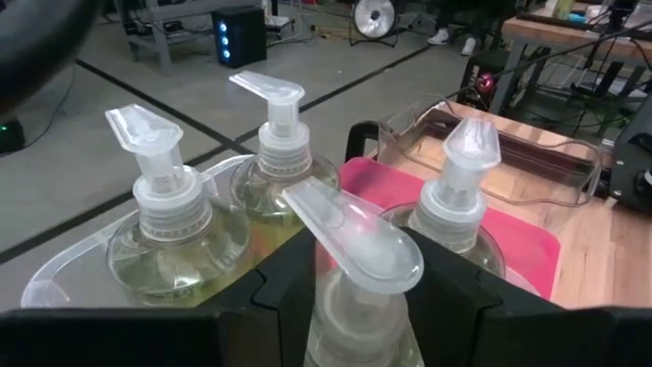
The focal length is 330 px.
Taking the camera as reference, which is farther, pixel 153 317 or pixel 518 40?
pixel 518 40

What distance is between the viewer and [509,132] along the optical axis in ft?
2.214

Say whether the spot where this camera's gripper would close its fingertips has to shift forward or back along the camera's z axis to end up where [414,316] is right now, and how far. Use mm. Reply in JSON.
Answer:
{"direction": "back", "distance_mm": 20}

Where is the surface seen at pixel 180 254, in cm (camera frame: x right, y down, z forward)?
(-6.2, 2.8, 13.8)

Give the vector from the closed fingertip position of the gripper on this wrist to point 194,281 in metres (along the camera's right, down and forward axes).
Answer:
(-0.066, 0.020, 0.027)

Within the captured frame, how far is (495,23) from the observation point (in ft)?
12.198

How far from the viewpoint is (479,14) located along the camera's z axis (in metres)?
3.677

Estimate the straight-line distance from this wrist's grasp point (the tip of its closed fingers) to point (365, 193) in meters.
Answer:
0.320

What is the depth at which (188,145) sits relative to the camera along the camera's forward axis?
2.100 meters

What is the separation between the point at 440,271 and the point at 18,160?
8.414ft

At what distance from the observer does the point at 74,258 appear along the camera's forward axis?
0.202m

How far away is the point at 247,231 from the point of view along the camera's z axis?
157mm

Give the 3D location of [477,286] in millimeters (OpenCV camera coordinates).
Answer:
(30, 20, 66)

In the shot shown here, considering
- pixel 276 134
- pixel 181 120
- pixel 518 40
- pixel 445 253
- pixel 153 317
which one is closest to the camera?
pixel 153 317

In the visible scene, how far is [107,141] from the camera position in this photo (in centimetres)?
208.0

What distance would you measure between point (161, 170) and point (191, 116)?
2.509 meters

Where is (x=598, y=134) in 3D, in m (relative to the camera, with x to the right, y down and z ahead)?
(1.970, -0.384, 2.378)

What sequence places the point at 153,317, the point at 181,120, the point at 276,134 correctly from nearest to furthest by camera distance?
the point at 153,317, the point at 276,134, the point at 181,120

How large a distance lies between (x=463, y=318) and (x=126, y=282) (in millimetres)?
133

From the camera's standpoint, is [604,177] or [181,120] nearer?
[604,177]

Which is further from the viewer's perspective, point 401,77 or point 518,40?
point 401,77

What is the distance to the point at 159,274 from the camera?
136 millimetres

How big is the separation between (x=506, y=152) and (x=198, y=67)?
320.7 cm

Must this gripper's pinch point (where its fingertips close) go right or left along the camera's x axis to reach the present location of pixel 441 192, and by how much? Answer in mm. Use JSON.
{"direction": "right", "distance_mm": 39}

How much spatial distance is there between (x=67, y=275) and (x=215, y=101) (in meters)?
2.633

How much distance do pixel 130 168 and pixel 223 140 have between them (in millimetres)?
565

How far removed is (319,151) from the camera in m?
2.114
